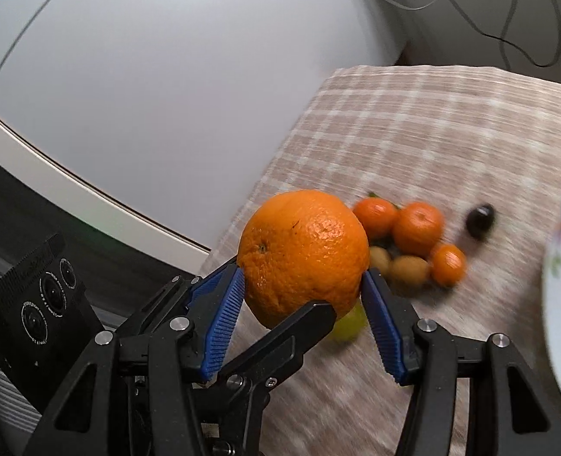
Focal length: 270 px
Query: Is it the case that the white appliance seen at (146,62) lies farther from the camera than the large orange seen at (303,251)? Answer yes or no.
Result: Yes
Query: Compare the depth of the yellow-green fruit seen at (347,323) and the spot at pixel (438,114); which is closer to the camera?
Result: The yellow-green fruit seen at (347,323)
Query: Which is farther away in this picture, the spot at pixel (452,217) or the dark plum seen at (481,219)?
Result: The spot at pixel (452,217)
Query: Estimate how far the yellow-green fruit seen at (347,323) lies from the dark plum seen at (481,219) in the physical scene.
Result: 115 millimeters
Query: what depth is the spot at pixel (507,228) at
Result: 138 millimeters
